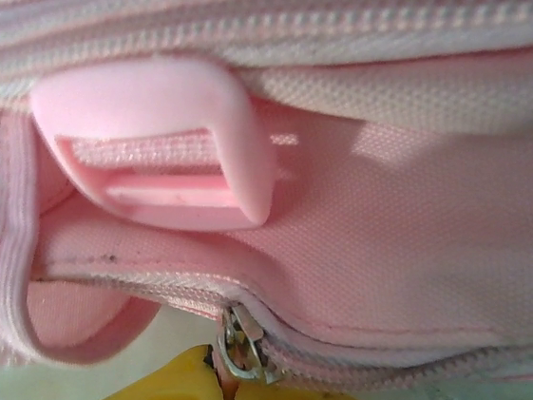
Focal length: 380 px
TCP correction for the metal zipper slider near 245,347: Right 0.003 metres; up 0.020 metres
